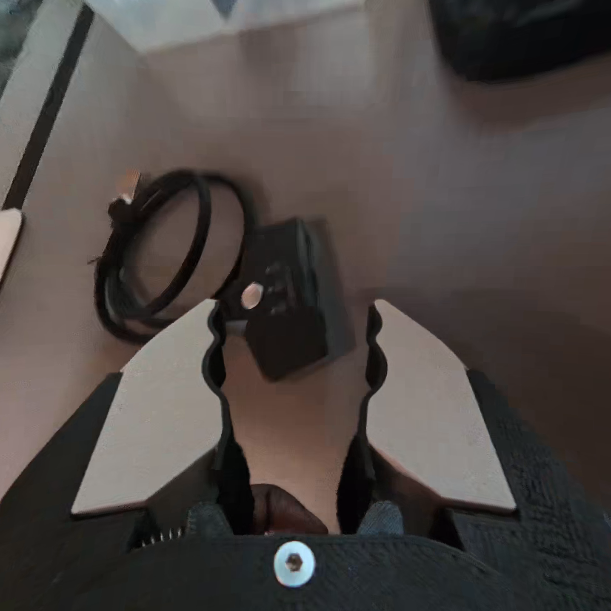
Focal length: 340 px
closest to lens, pixel (261, 223) or the brown table near (463, 229): brown table near (463, 229)
pixel (512, 380) compared to pixel (482, 169), nearer: pixel (512, 380)
farther from viewpoint the black switch box near (289, 342) vs pixel (3, 283): pixel (3, 283)
